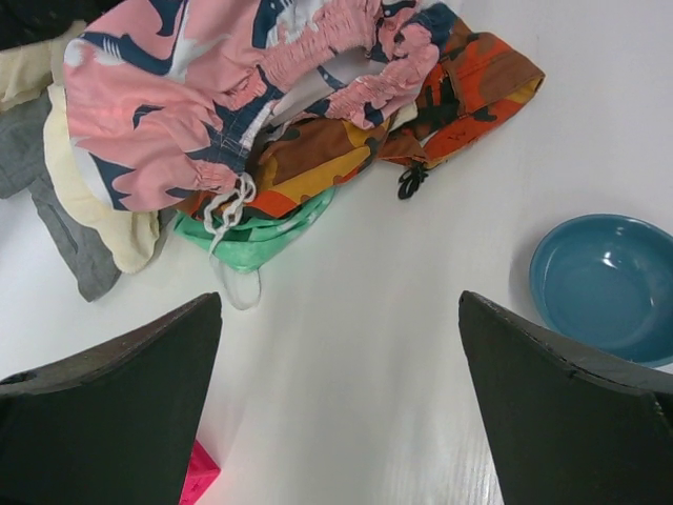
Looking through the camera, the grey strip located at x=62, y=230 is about 45.5cm away.
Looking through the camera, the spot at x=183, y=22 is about 24.1cm away.
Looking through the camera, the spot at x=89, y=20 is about 29.9cm away.
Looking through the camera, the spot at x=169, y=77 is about 25.3cm away.
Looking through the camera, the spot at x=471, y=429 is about 30.0cm away.
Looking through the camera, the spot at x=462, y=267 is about 35.1cm away.
